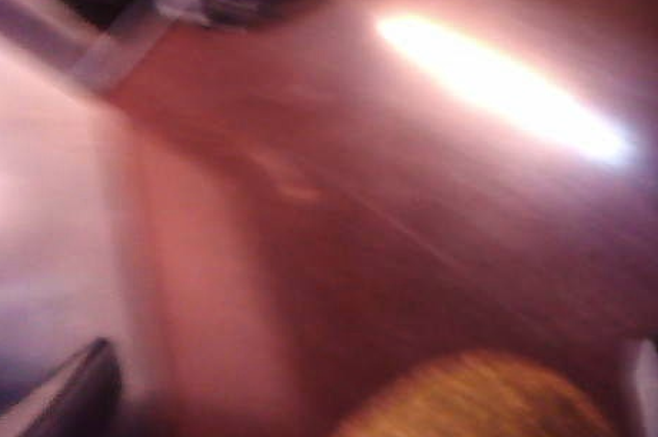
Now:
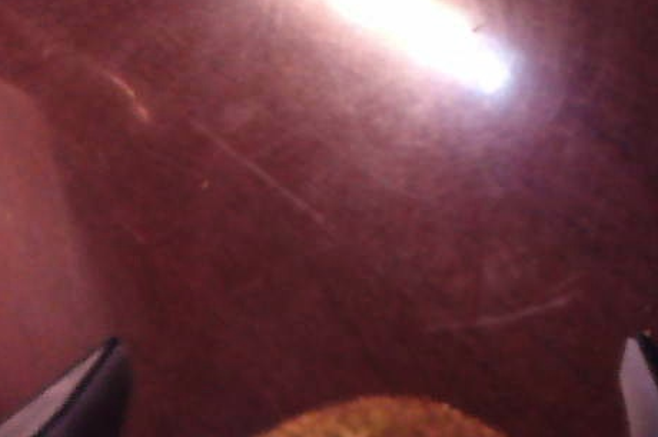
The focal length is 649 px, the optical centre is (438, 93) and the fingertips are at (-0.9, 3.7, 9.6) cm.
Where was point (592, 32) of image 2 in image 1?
[638, 122]
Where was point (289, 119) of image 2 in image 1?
[416, 187]
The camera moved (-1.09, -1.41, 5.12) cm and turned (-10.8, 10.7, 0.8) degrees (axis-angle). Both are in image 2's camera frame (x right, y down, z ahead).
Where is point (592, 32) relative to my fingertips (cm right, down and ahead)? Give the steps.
In image 1: (638, 122)
Lens distortion: small
With the camera's turn undone = (638, 122) rotated by (10.8, -10.7, -0.8) degrees = (512, -2)
Parallax in x = 512 - 592 = -80 px
Pixels from centre = 512 - 438 = 74 px
Depth = (focal length × move right - pixels from centre × move ahead) / parallax = (649 × (-1.09) - 74 × 5.12) / (-80) = (-707.41 - 378.88) / (-80) = -1086.29 / (-80) = 13.6 cm
Right of the camera = (x - centre x) × depth / focal length = (592 - 438) × 13.6 / 649 = 3.2 cm
Down from the camera = (y - centre y) × depth / focal length = (32 - 93) × 13.6 / 649 = -1.3 cm
Offset = (right, down, depth) - fingertips = (3.2, -1.3, 13.6) - (-0.9, 3.7, 9.6) = (4.1, -5.0, 4.0) cm
Would the fingertips close on that exact spot? no
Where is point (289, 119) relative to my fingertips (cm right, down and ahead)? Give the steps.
In image 1: (416, 187)
Lens distortion: small
With the camera's turn undone = (416, 187) rotated by (10.8, -10.7, -0.8) degrees = (293, 66)
Parallax in y = 66 - 119 = -53 px
Pixels from centre = 66 - 93 = -27 px
Depth = (focal length × move down - pixels from centre × move ahead) / parallax = (649 × (-1.41) - (-27) × 5.12) / (-53) = (-915.09 - (-138.24)) / (-53) = -776.85 / (-53) = 14.7 cm
Right of the camera = (x - centre x) × depth / focal length = (289 - 438) × 14.7 / 649 = -3.4 cm
Down from the camera = (y - centre y) × depth / focal length = (119 - 93) × 14.7 / 649 = 0.6 cm
Offset = (right, down, depth) - fingertips = (-3.4, 0.6, 14.7) - (-0.9, 3.7, 9.6) = (-2.5, -3.1, 5.1) cm
Would the fingertips close on that exact spot? no
